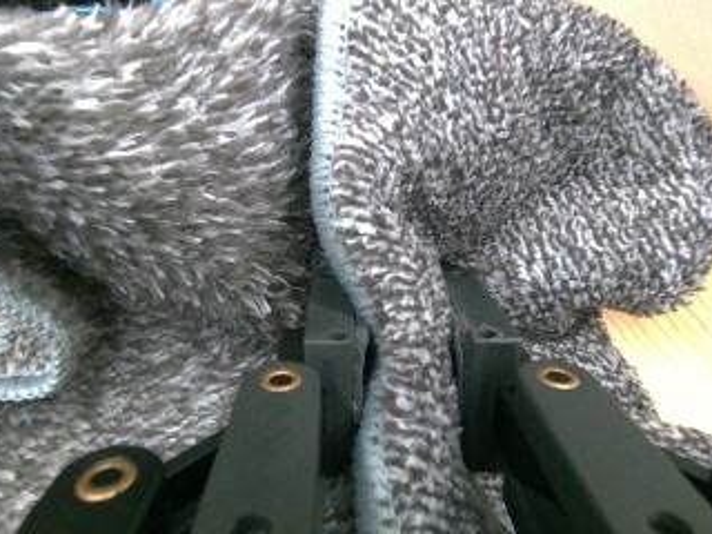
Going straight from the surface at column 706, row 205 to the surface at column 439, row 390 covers 6 cm.
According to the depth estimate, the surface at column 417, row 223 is 9 cm from the camera.
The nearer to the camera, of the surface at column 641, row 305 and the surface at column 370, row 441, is the surface at column 370, row 441.
